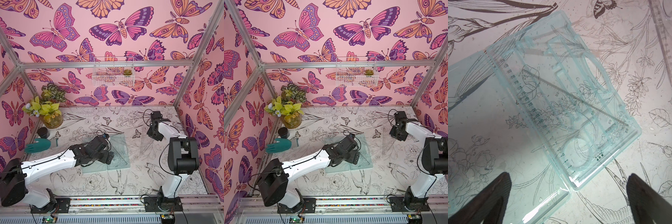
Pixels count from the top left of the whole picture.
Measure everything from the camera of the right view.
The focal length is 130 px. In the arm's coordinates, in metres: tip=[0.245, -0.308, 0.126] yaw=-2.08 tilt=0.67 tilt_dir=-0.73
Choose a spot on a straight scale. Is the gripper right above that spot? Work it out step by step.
Straight scale: pixel (531, 109)
Where the gripper would land: (558, 155)
Error right in the image ≈ -0.044 m
Error up in the image ≈ 0.069 m
Image right, in the arm's axes = (cos(yaw), sin(yaw)) = (cos(-2.08), sin(-2.08)) = (-0.487, -0.873)
Image up, in the arm's axes = (-sin(yaw), cos(yaw)) = (0.873, -0.487)
Move = error right · image right + error up · image up = -0.044 · (-0.487, -0.873) + 0.069 · (0.873, -0.487) = (0.082, 0.005) m
New position = tip + move = (0.245, -0.308) + (0.082, 0.005) = (0.327, -0.303) m
Distance to move = √(0.082² + 0.005²) = 0.082 m
Lined up (within 0.02 m)? 0.082 ≥ 0.02, so no
